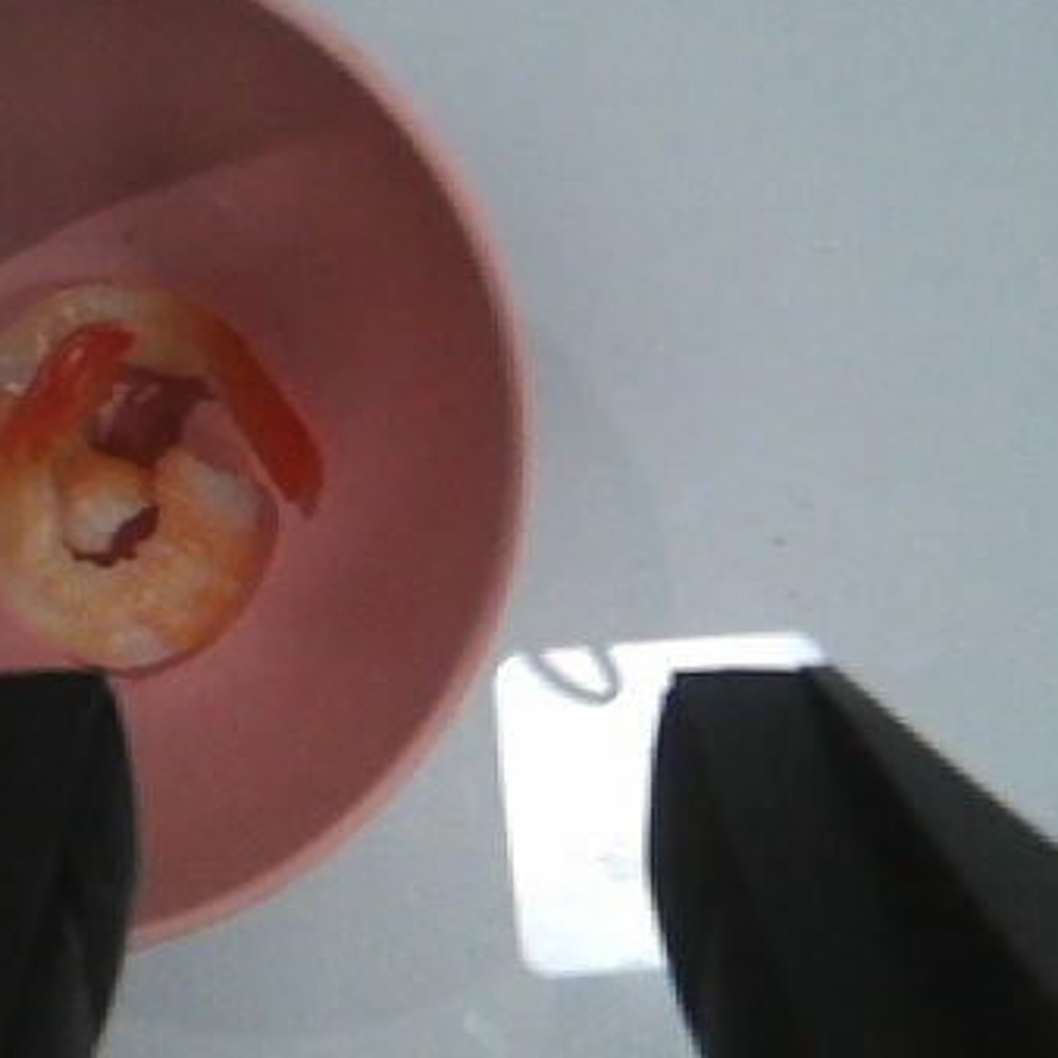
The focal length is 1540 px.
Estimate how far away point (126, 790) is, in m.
0.108
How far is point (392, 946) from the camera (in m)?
0.258
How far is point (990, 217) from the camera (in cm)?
25.8
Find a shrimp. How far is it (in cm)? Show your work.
Pixel: (123, 546)
Edge pixels: (14, 615), (224, 326)
Span in the image = √((224 − 14)² + (615 − 326)²) = 357 px
Real span ≈ 5.5 cm
Distance = focal length × real span ÷ span in the image = 1540 × 5.5 ÷ 357 = 23.7 cm
